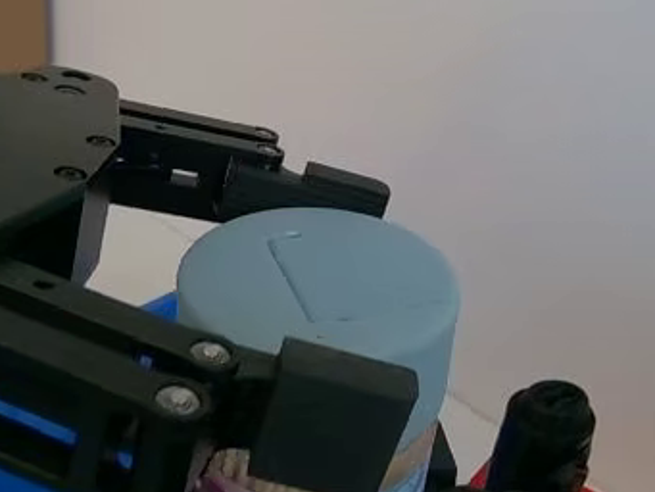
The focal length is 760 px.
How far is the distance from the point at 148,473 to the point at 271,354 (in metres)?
0.022

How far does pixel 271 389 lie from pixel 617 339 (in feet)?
1.456

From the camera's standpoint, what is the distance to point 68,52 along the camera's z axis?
78.3cm

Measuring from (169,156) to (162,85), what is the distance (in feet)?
1.881

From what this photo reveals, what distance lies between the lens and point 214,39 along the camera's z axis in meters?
0.638

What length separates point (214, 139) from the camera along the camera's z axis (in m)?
0.160

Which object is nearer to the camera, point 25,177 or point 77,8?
point 25,177

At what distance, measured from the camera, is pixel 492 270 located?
0.537 m

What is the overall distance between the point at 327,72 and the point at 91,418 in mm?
509

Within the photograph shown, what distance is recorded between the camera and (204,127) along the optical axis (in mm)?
165

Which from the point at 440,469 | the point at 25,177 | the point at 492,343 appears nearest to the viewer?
the point at 25,177

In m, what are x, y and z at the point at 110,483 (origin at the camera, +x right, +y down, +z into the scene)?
(-0.026, 0.029, 0.090)

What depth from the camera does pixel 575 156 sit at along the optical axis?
1.548 feet

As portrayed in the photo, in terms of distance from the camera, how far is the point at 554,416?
337 millimetres

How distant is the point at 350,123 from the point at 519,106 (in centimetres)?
13.8

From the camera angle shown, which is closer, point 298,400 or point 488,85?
point 298,400

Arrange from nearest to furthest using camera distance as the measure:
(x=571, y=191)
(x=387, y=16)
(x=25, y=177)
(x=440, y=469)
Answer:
(x=25, y=177), (x=440, y=469), (x=571, y=191), (x=387, y=16)

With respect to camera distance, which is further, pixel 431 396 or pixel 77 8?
pixel 77 8

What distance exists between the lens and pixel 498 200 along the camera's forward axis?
0.516 m

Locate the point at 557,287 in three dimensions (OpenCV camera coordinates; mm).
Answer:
(151, 27, 509)

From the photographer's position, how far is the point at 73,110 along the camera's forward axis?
13.7cm

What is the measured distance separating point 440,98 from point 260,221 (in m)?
0.408

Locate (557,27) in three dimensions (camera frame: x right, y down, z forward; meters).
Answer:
(0.137, -0.130, 0.453)
